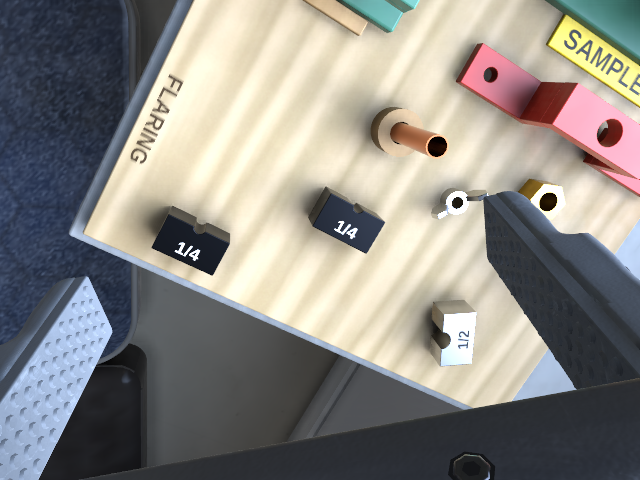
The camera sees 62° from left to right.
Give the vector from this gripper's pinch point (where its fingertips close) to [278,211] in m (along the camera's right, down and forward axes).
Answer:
(-0.020, -0.027, 0.218)

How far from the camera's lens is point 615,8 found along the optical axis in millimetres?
351

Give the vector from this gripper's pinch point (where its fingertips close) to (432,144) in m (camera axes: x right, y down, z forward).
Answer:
(0.073, -0.062, 0.153)

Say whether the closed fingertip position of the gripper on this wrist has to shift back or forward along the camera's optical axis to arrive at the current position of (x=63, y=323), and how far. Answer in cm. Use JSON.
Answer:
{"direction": "back", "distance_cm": 2.0}

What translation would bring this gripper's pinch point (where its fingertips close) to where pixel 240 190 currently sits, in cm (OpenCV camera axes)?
(-4.5, -4.1, 21.0)

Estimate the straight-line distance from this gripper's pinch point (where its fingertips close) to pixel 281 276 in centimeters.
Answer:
23.4

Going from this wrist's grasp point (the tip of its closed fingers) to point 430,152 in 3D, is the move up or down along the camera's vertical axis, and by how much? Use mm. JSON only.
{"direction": "up", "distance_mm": 56}

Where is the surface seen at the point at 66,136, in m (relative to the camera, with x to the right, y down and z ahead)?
(-0.469, -0.192, 0.992)

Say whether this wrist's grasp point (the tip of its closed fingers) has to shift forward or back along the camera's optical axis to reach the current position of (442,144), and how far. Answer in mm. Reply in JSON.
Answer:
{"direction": "forward", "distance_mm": 139}

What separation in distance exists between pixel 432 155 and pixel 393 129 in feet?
0.194

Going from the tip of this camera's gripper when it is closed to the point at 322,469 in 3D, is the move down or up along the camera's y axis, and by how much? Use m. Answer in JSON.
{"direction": "down", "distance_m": 0.018}

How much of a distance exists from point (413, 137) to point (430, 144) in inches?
0.47

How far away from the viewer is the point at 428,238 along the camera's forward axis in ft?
1.290

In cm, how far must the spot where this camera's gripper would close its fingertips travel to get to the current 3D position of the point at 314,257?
23.2

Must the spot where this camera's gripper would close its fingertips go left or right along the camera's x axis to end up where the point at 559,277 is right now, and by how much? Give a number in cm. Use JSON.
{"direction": "right", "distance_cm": 5.6}

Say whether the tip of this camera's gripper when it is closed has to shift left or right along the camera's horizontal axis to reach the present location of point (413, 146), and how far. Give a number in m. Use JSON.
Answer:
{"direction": "right", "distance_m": 0.062}

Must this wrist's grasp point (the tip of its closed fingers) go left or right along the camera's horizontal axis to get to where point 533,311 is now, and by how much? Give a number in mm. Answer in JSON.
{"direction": "right", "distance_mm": 56}

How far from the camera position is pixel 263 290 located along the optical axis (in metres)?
0.386

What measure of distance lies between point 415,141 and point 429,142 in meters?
0.015

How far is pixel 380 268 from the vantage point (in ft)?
1.295
